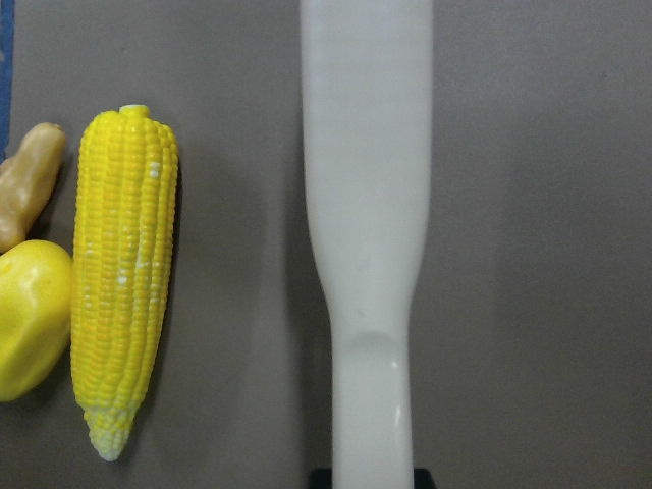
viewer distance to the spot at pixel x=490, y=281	25cm
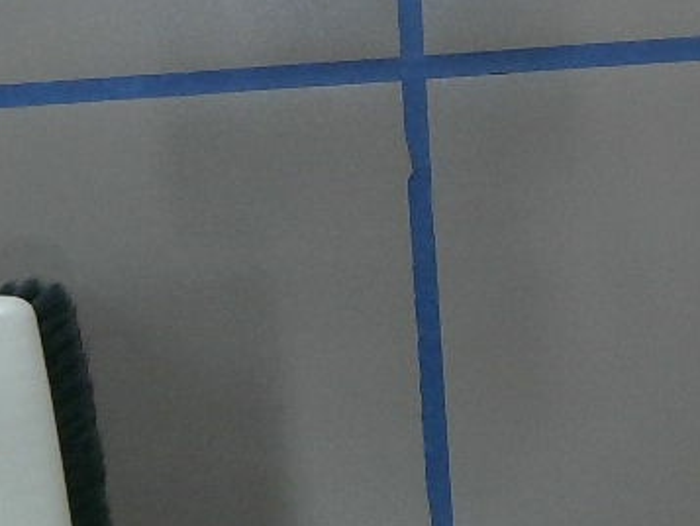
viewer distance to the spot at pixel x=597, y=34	38cm
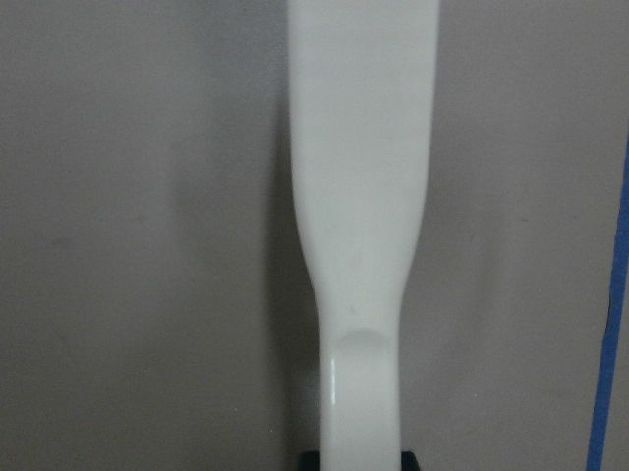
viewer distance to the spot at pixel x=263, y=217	27cm
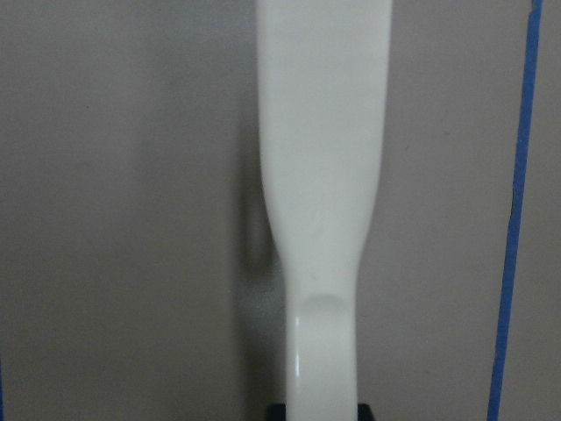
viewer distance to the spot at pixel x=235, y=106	30cm
